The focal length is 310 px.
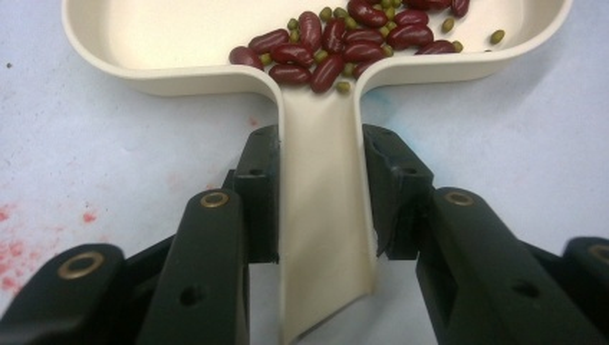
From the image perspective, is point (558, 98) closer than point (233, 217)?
No

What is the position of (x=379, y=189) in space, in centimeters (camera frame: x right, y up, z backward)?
(2.0, -0.4, -8.3)

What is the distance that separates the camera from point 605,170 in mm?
109

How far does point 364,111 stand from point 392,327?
0.239ft

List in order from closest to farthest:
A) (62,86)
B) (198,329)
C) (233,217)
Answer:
(198,329)
(233,217)
(62,86)

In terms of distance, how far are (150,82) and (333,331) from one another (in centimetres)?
9.7

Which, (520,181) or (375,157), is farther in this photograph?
(520,181)

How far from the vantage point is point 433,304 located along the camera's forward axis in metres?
0.068

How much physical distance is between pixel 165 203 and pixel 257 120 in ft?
0.149

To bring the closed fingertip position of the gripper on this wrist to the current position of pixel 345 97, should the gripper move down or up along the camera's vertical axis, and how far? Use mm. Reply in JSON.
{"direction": "up", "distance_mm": 22}

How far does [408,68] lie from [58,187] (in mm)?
133

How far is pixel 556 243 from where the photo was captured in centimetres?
10.4

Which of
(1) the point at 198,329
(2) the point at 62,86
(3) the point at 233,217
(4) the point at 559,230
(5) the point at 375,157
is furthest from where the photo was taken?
(2) the point at 62,86

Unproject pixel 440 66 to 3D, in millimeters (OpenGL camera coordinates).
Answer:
(42, 33, -95)

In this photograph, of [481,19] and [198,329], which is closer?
[198,329]

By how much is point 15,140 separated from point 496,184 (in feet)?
0.599

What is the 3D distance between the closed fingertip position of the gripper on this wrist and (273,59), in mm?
38

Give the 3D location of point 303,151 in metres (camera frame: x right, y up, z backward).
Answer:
(0.000, 0.007, -0.104)

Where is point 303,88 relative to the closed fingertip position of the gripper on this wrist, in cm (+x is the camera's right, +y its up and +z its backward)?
(-0.5, 2.5, -0.2)

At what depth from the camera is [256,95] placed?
0.379ft

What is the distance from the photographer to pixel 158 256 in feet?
0.213

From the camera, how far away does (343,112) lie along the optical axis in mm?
107

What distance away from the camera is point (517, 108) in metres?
0.115

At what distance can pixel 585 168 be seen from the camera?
0.109 m

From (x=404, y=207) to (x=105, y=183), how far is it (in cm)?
10.8

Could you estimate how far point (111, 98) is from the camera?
4.90 inches

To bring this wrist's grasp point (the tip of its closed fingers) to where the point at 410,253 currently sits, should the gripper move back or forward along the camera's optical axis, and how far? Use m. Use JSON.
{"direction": "back", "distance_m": 0.029}
